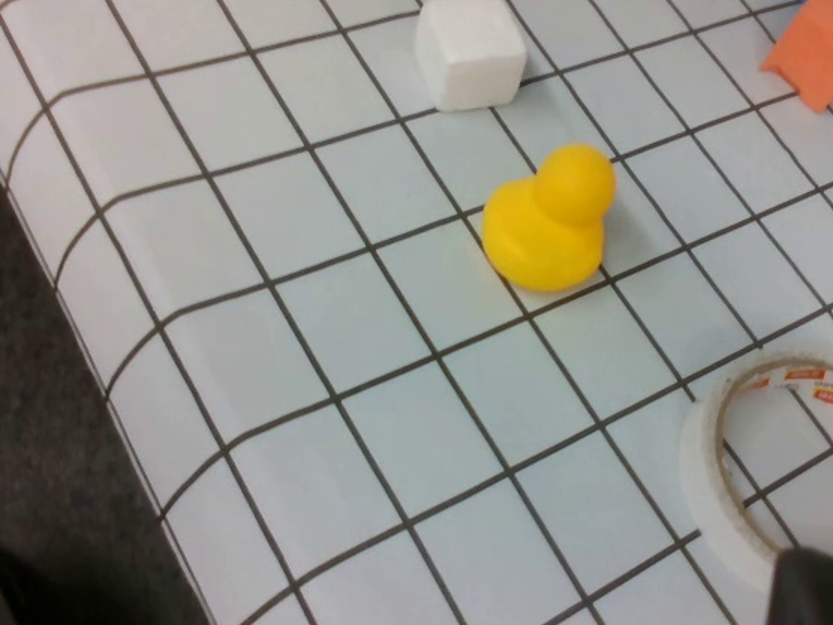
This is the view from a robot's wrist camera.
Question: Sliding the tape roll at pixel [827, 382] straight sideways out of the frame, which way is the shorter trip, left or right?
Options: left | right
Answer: right

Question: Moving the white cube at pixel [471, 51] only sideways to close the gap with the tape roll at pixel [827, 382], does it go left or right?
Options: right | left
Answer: right

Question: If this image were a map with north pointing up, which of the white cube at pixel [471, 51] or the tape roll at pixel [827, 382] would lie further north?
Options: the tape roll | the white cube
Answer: the white cube

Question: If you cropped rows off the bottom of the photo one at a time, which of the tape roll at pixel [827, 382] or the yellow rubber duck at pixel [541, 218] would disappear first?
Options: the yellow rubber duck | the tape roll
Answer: the tape roll

